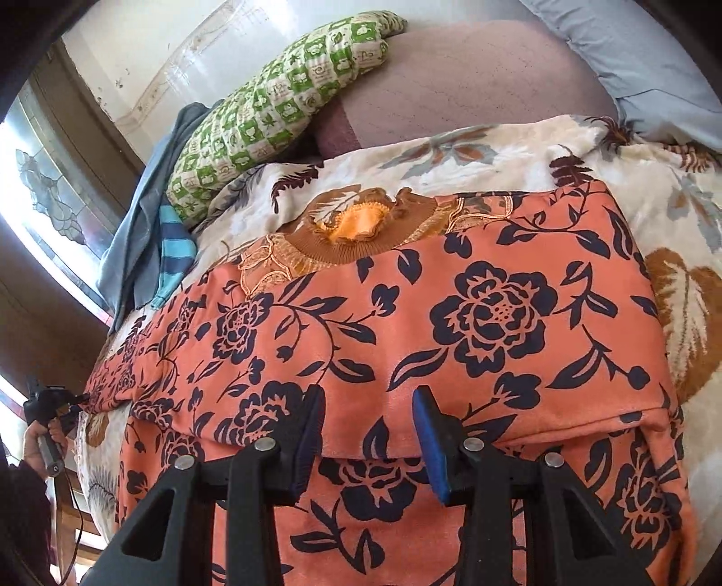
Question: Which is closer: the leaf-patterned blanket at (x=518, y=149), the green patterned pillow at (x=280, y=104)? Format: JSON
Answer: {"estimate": "leaf-patterned blanket"}

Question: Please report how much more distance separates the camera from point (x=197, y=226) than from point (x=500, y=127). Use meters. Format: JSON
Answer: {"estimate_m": 0.216}

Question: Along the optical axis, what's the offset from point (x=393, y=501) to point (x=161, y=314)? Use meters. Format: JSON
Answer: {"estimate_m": 0.219}

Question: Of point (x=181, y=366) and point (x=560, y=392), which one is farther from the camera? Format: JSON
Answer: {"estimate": "point (x=181, y=366)"}

